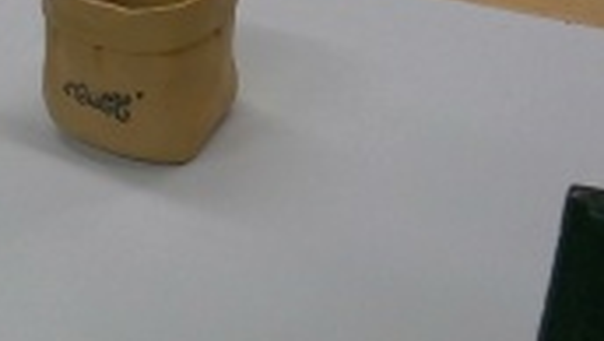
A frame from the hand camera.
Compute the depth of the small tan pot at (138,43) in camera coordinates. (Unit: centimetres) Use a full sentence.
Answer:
The range from the camera to the small tan pot at (138,43) is 27.8 centimetres.
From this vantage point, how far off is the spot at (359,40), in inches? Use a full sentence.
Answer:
The distance from the camera to the spot at (359,40) is 15.6 inches.
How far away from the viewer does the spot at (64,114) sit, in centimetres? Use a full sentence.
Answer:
From where the picture was taken, the spot at (64,114) is about 31.6 centimetres away.
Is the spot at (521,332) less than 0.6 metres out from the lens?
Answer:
Yes.
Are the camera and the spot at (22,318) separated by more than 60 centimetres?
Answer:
No.
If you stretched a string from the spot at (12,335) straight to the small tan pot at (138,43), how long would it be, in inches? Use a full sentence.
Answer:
The vector from the spot at (12,335) to the small tan pot at (138,43) has a length of 4.5 inches.
